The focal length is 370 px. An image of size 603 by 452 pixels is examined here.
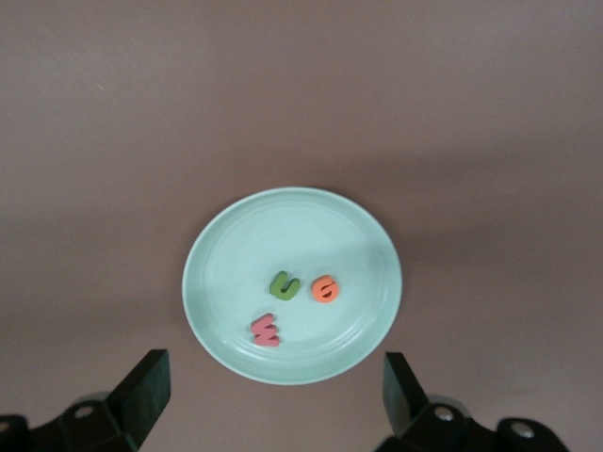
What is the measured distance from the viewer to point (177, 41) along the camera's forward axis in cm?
28.7

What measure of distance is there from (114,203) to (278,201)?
0.146 m

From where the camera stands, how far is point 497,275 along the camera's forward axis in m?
0.369

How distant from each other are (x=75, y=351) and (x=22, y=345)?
5.0 cm

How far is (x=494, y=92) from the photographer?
314 millimetres

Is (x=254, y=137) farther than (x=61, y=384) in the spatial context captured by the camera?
No

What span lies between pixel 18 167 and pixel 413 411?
356mm

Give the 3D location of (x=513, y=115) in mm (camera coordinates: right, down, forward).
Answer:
(187, -100, 321)

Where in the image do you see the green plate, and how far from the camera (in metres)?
(219, 247), 0.330 metres

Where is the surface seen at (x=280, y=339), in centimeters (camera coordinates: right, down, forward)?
(-2.4, 11.4, 36.9)

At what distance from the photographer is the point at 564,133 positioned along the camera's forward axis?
32.9cm

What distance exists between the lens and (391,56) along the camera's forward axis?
11.83 inches

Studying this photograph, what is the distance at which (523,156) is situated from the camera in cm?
33.3

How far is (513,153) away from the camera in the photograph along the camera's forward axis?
33.2cm

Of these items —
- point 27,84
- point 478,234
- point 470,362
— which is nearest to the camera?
point 27,84

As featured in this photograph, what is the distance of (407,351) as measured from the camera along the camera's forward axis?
1.278ft

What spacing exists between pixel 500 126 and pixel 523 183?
0.060 m

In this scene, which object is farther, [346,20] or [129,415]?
[346,20]
